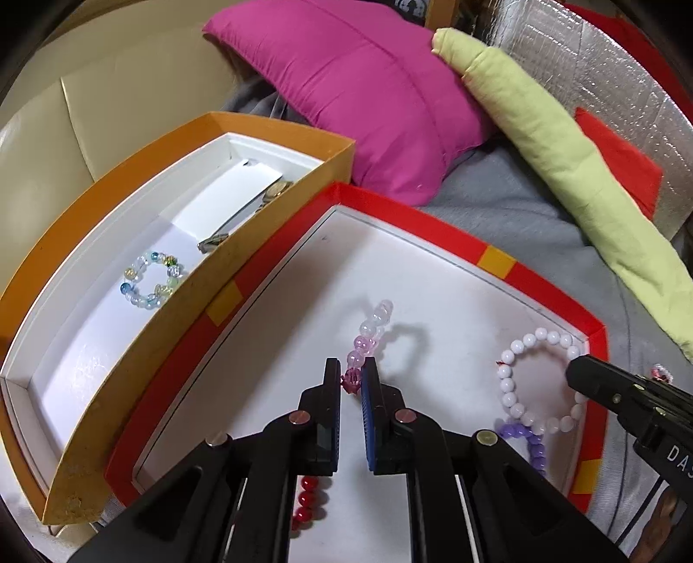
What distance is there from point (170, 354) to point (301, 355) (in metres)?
0.073

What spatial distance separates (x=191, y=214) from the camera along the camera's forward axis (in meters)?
0.194

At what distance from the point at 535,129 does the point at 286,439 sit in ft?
1.221

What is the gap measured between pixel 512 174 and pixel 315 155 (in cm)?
27.9

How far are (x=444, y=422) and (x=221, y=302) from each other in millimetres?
140

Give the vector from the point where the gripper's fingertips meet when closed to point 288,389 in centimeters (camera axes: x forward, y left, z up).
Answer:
(0.4, 3.1, -1.5)

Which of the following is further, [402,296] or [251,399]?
[402,296]

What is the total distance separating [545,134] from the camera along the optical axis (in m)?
0.206

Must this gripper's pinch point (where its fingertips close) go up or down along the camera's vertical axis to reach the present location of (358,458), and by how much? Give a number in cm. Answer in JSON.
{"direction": "down", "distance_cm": 4.7}

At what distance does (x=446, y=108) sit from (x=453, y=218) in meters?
0.147

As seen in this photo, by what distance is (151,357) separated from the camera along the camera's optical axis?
0.331 feet

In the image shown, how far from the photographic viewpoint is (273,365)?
14.2cm

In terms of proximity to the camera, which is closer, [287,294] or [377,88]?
[287,294]

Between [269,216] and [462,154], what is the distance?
0.280 m

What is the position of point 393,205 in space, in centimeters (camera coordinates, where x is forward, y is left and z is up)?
(18.4, -3.4, 6.7)

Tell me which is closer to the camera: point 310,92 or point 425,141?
point 310,92

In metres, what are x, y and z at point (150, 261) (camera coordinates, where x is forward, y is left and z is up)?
(0.166, 0.153, 0.028)

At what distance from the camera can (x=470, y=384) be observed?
141 millimetres

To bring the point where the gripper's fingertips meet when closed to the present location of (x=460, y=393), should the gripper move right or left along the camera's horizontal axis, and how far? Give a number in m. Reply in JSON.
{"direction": "right", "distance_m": 0.067}

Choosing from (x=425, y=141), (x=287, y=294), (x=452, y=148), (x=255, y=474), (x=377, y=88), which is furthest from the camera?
(x=452, y=148)

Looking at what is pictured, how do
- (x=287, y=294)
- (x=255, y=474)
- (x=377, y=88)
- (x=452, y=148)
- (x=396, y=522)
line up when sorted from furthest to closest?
(x=452, y=148), (x=377, y=88), (x=287, y=294), (x=396, y=522), (x=255, y=474)

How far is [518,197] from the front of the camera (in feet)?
0.923

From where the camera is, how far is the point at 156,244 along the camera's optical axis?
17.6 cm

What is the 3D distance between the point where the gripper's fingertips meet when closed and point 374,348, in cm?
2.4

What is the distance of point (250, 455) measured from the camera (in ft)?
0.219

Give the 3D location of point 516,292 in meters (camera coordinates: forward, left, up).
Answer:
(0.177, -0.132, 0.004)

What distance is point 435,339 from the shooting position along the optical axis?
15.6cm
